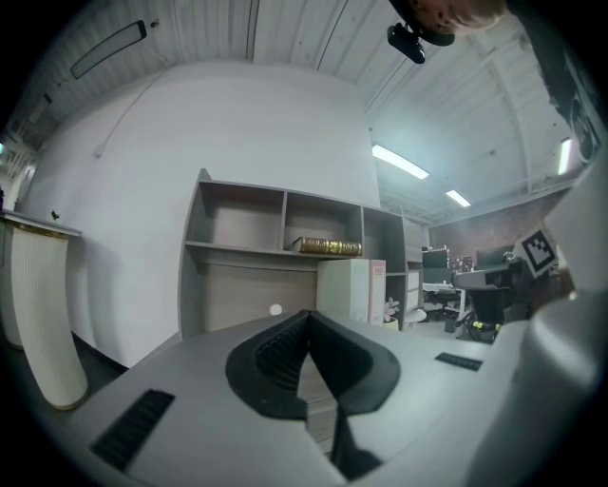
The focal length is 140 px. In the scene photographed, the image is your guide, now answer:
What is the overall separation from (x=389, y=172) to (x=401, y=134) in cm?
90.2

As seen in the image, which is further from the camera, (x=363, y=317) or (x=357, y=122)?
(x=357, y=122)

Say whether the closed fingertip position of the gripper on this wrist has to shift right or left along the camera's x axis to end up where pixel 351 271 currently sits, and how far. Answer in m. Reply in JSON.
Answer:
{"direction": "right", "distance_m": 0.108}

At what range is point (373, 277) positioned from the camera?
1.237 ft

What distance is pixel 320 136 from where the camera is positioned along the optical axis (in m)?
0.731

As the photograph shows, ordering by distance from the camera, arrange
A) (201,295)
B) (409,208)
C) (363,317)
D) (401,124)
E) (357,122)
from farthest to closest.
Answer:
(409,208), (401,124), (357,122), (201,295), (363,317)

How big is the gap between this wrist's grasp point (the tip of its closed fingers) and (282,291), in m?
0.473

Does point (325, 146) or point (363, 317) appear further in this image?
point (325, 146)

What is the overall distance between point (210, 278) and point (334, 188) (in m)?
0.692

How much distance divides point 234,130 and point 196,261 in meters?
0.678

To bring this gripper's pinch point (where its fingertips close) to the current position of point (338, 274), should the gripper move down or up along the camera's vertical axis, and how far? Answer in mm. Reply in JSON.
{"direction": "down", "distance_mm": 41}

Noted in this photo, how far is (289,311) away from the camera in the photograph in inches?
21.50

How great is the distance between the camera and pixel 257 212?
0.567m

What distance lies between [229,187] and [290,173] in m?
0.308

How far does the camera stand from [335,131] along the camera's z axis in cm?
77.4

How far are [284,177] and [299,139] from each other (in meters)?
0.278

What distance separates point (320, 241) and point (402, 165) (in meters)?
2.138

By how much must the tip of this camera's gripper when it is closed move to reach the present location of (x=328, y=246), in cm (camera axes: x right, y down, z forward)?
(6.3, -4.1, 34.5)

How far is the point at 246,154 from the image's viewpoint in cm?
59.7

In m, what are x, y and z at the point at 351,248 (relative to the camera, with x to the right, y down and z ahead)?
(0.153, 0.020, 0.476)

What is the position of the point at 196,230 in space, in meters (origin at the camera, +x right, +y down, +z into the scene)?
(-0.378, -0.043, 0.421)

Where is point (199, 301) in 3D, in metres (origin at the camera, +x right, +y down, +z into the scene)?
(-0.402, 0.223, 0.446)

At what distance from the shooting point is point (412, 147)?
1778 mm

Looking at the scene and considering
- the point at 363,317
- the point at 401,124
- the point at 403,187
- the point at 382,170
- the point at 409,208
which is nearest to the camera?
the point at 363,317

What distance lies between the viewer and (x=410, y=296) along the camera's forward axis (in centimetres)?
88.5

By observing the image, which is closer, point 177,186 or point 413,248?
point 177,186

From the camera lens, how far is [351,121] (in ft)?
2.763
